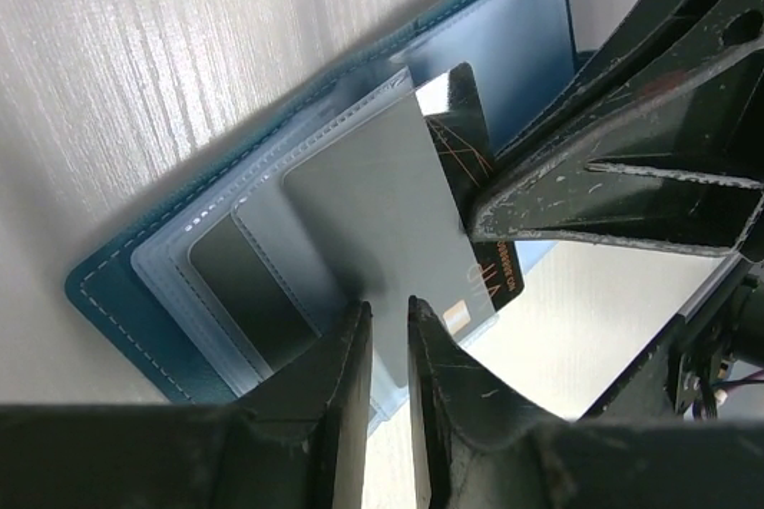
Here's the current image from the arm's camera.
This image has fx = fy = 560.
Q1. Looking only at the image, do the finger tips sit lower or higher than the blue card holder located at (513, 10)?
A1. lower

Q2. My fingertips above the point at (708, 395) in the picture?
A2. yes

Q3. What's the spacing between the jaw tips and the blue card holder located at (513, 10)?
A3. 9 cm

